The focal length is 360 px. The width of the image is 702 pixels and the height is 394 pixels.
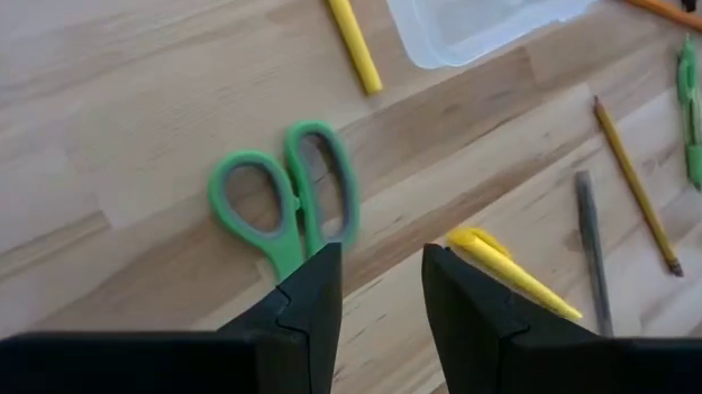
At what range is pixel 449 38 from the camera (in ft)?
0.75

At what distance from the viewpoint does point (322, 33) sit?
0.20m

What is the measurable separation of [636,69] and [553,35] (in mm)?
100

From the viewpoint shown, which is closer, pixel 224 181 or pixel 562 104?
pixel 224 181

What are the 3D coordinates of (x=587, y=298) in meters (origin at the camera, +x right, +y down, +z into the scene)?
(0.189, 0.081, 0.286)

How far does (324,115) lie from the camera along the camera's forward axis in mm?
201

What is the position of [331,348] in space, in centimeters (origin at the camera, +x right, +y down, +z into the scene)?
(-0.5, 3.8, 9.0)

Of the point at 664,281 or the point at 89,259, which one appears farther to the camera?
the point at 664,281

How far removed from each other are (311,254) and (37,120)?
134 millimetres

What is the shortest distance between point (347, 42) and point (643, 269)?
318 mm

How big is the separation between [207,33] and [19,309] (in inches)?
5.75

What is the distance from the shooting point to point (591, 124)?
0.930 ft

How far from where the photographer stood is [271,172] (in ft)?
0.61

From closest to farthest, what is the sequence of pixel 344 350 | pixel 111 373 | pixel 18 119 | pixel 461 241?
pixel 111 373
pixel 18 119
pixel 344 350
pixel 461 241

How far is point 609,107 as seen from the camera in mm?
291

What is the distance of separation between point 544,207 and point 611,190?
7.8cm

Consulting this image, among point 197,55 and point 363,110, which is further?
point 363,110

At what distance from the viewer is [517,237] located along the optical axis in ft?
0.84

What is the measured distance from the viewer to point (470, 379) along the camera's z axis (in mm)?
75

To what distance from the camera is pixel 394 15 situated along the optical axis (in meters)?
0.21

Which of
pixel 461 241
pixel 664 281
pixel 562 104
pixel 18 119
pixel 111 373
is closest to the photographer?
pixel 111 373

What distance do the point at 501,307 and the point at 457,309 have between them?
0.01 meters

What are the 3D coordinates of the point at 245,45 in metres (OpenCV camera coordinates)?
(-0.053, -0.077, 0.184)
